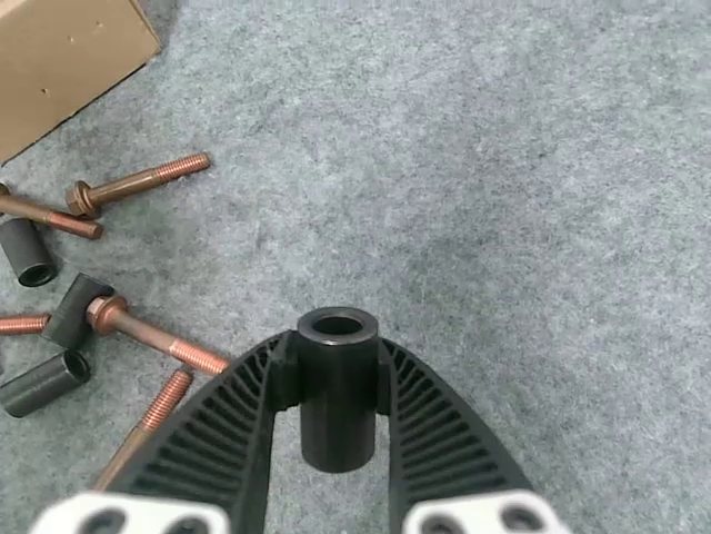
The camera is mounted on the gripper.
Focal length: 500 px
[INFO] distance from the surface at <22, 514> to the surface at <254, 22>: 28.8 centimetres
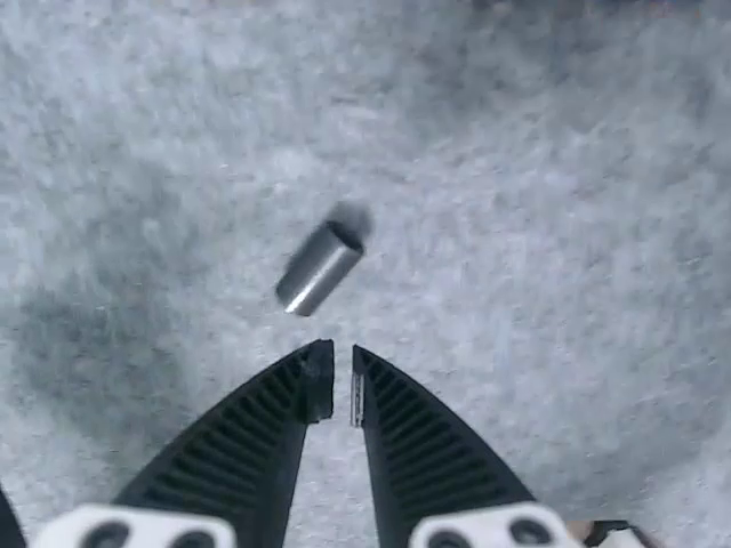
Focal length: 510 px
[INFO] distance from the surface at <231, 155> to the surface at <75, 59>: 5.6 centimetres
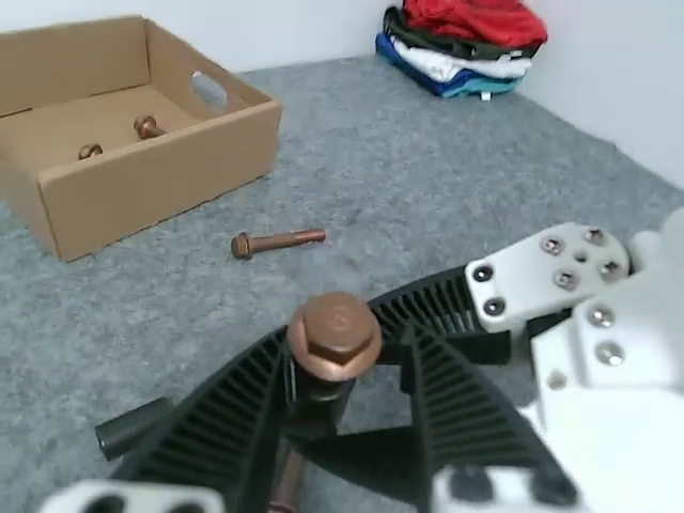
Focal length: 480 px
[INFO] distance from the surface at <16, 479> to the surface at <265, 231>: 21.9 centimetres
